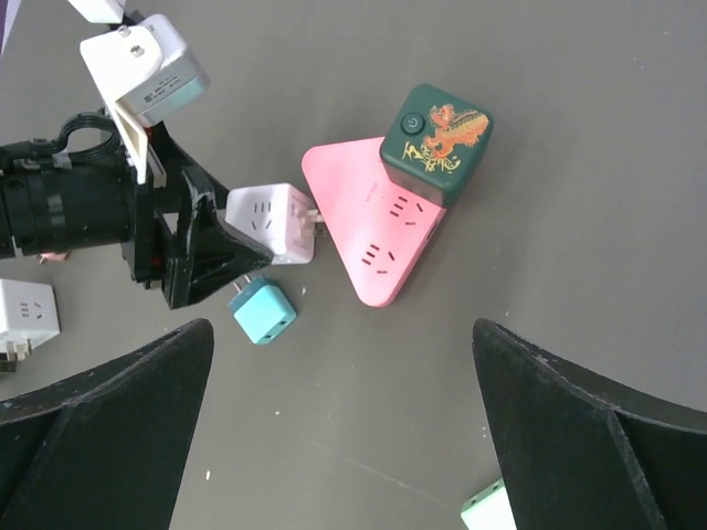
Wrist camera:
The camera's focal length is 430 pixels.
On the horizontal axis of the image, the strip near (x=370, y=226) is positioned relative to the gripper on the right.
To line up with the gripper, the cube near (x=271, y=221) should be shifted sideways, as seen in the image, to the right.
